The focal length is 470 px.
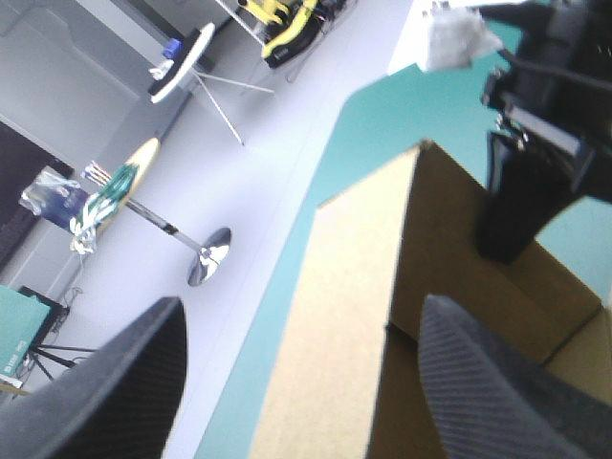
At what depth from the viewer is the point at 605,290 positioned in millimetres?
340

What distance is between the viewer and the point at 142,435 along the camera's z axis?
91mm

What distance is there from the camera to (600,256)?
1.175ft

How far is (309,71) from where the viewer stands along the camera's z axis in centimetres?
340.3

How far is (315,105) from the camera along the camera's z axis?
9.719 ft

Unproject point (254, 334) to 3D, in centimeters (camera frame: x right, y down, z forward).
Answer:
(-6.4, 17.3, 63.6)

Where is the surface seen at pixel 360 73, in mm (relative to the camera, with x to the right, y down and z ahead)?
(343, -776, 2765)

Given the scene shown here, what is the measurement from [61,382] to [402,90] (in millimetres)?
703

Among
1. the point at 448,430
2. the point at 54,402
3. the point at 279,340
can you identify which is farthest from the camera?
the point at 279,340

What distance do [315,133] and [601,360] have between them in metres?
2.469

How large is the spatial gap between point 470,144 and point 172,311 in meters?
0.489

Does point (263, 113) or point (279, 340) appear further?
point (263, 113)

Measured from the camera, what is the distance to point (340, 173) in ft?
2.342

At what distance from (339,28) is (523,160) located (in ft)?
11.399

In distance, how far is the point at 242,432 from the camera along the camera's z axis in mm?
540

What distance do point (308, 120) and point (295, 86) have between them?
631mm

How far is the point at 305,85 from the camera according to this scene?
328.3cm

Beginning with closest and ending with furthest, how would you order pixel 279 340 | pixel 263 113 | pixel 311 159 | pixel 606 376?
pixel 606 376
pixel 279 340
pixel 311 159
pixel 263 113

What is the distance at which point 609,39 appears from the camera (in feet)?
0.732

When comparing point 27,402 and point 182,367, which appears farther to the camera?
point 182,367

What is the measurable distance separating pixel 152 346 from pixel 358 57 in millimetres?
3015

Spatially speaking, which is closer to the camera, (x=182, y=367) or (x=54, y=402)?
(x=54, y=402)

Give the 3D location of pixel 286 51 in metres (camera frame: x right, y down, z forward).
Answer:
(-0.125, -1.228, 3.754)
